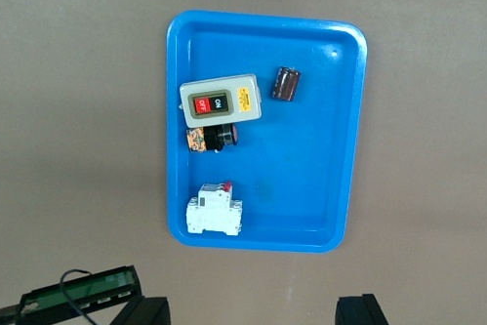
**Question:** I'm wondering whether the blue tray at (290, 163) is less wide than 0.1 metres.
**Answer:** no

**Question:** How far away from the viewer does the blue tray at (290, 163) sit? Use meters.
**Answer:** 0.568 metres

